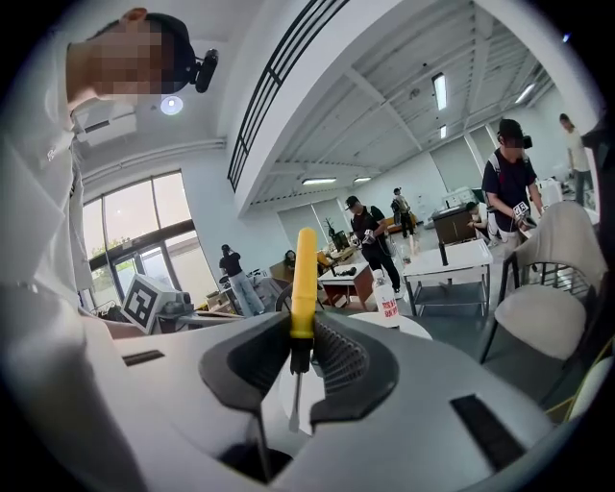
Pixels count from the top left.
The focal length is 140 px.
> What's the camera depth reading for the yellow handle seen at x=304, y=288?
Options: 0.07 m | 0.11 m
0.11 m
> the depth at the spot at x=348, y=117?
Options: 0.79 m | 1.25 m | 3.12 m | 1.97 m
1.97 m
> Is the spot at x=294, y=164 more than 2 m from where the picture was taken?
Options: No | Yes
Yes
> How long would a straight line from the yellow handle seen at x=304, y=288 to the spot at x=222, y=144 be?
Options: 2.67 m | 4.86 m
4.86 m
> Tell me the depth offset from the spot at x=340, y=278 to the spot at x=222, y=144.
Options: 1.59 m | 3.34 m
1.59 m
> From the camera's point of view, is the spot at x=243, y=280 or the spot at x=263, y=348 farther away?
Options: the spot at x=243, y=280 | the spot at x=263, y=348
the spot at x=243, y=280
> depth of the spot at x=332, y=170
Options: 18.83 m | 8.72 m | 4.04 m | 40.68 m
4.04 m
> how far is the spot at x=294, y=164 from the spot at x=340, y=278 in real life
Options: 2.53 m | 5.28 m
2.53 m
